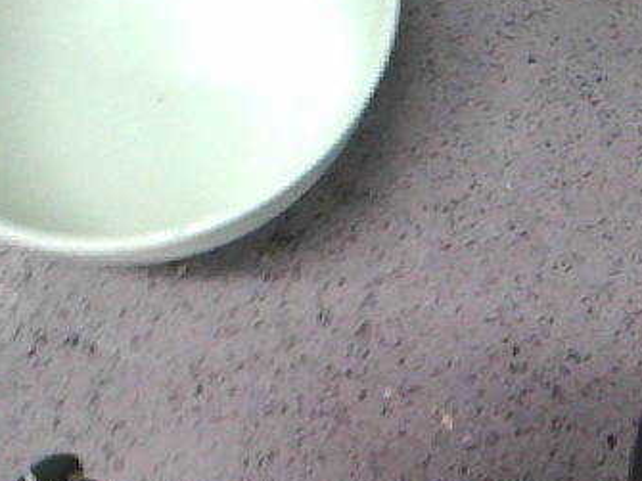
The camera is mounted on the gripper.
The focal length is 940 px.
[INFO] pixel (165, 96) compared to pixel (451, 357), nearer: pixel (451, 357)
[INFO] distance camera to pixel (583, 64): 28.5 cm
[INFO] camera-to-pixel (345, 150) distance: 28.0 cm
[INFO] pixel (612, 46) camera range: 28.6 cm
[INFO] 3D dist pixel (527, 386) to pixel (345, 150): 8.7 cm
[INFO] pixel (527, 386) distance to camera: 24.8 cm
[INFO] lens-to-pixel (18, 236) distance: 21.4 cm
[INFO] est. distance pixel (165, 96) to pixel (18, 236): 9.1 cm
